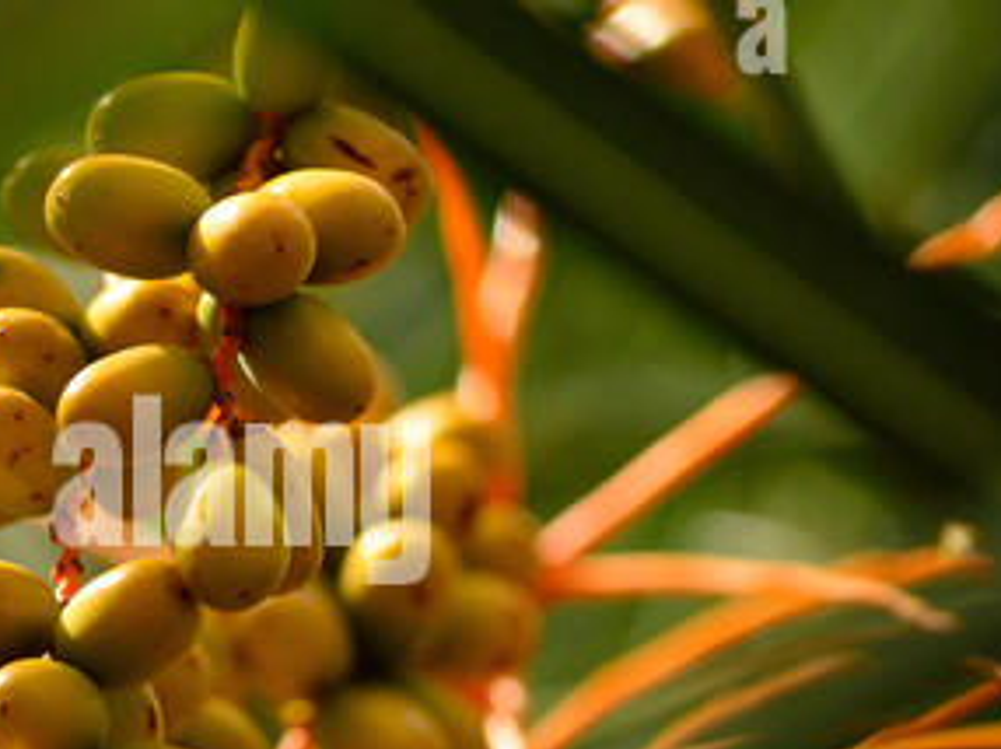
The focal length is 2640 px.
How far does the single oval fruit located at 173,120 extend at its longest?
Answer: 2.2 cm
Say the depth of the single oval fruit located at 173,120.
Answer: 35.5 cm
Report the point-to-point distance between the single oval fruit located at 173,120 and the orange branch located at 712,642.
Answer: 19.4 cm
